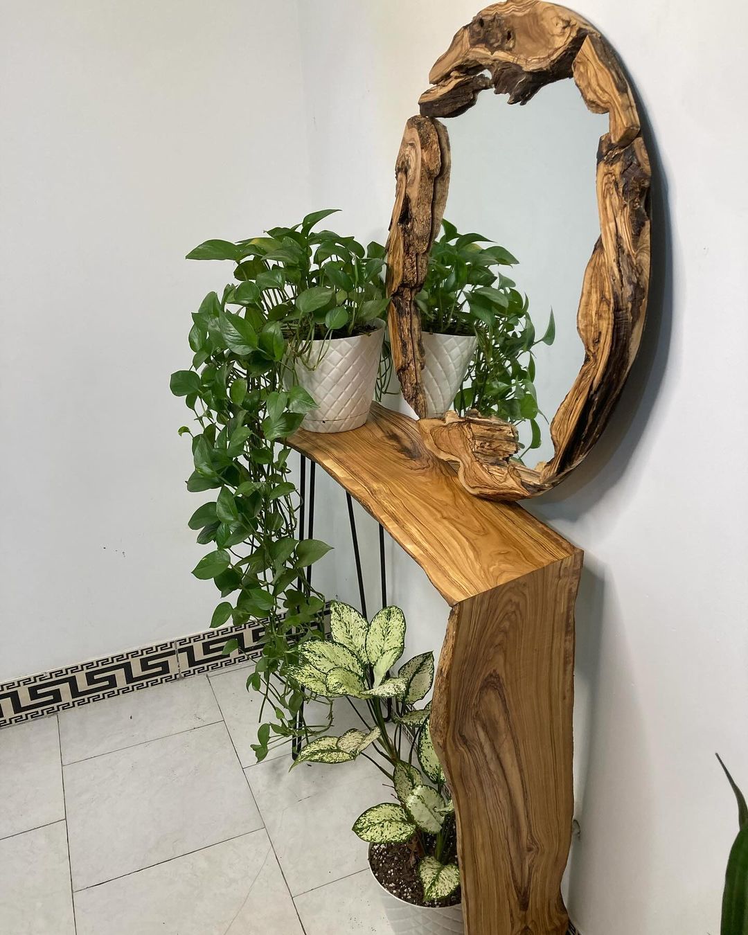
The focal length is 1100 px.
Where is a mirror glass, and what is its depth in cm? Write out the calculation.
Position in the image: (540, 234)
Edge pixels: (529, 102), (529, 467)
Apparent size = 467 - 102 = 365 px
Real size ~ 53.0 cm
Distance = focal length * real size / apparent size = 1100 * 53.0 / 365 = 159.7 cm
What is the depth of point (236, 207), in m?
2.394
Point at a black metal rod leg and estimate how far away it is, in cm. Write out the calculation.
Position in the image: (302, 536)
Edge pixels: (294, 758), (305, 457)
Apparent size = sqrt((305 - 294)**2 + (758 - 457)**2) = 301 px
Real size ~ 65.1 cm
Distance = focal length * real size / apparent size = 1100 * 65.1 / 301 = 237.9 cm
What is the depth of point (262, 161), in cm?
239.1
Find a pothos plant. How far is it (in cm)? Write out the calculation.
Position in the image: (260, 427)
Edge pixels: (256, 753), (278, 229)
Apparent size = sqrt((278 - 256)**2 + (753 - 229)**2) = 524 px
Real size ~ 92.8 cm
Distance = focal length * real size / apparent size = 1100 * 92.8 / 524 = 194.8 cm
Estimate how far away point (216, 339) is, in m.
1.857
